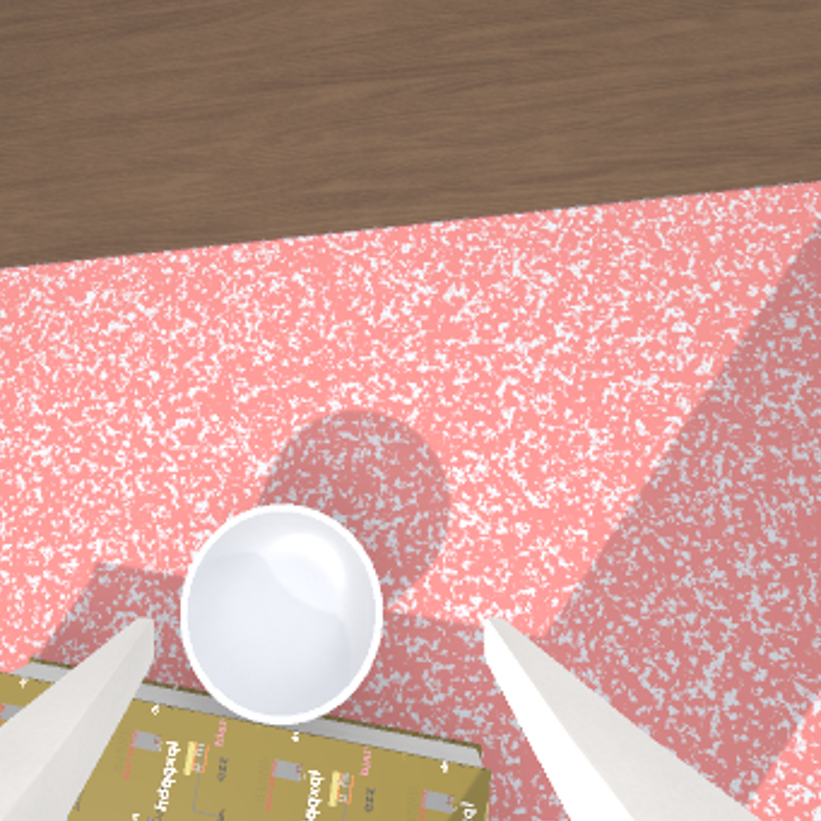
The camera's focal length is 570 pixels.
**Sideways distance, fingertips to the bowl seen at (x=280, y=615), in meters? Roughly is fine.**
0.02 meters left.

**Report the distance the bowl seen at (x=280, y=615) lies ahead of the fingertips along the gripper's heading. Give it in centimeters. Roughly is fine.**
About 12 centimeters.

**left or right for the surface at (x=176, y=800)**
Left.

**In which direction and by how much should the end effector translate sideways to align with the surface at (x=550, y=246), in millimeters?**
114 millimeters right.

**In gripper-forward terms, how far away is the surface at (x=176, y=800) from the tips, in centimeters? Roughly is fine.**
About 9 centimeters.

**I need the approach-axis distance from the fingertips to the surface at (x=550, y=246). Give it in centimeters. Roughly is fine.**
About 15 centimeters.

